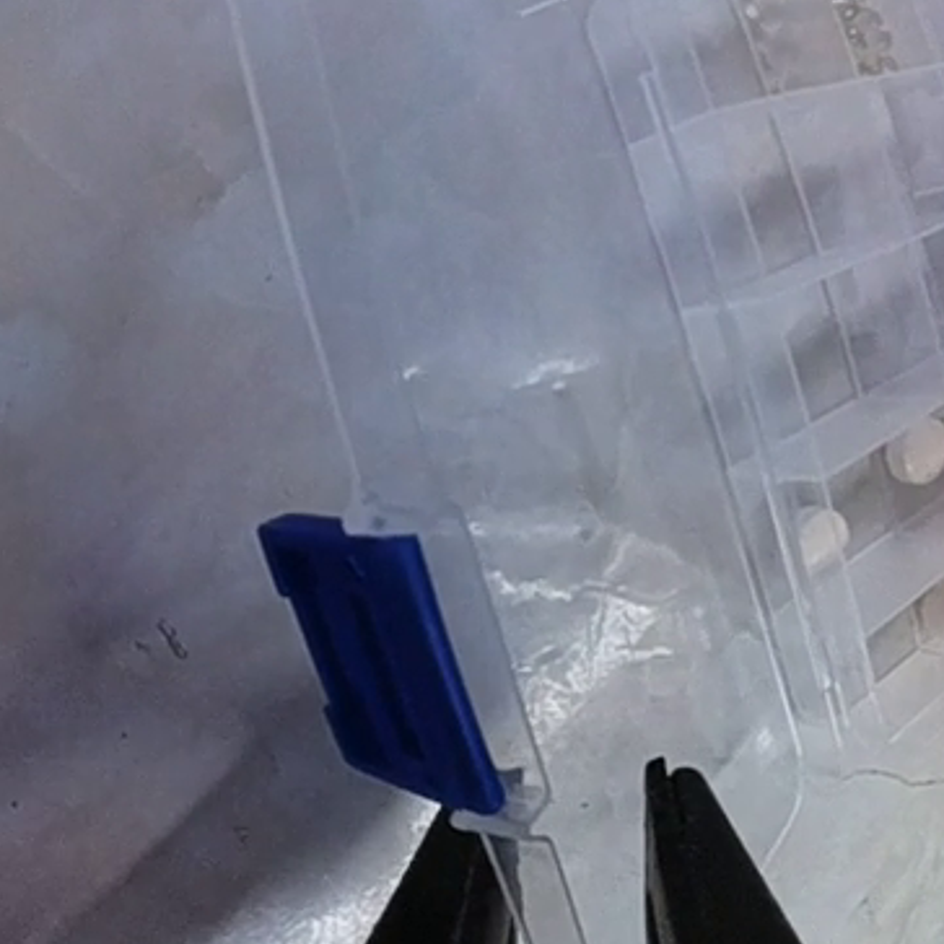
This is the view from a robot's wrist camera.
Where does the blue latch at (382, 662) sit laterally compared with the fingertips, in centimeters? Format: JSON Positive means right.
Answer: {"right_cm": -1.6}
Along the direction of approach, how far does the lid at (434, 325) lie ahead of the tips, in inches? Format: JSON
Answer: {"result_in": 1.7}
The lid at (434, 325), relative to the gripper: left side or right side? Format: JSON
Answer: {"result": "left"}
